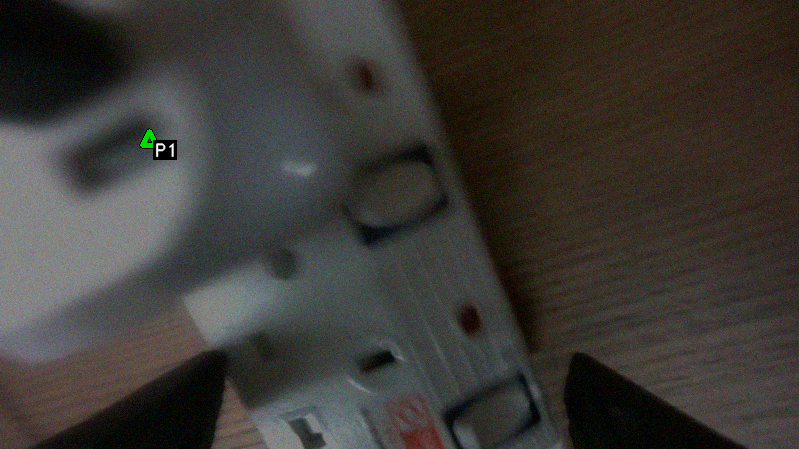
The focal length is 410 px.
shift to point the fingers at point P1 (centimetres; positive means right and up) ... [-3.3, 5.9]
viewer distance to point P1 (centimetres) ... 5.5
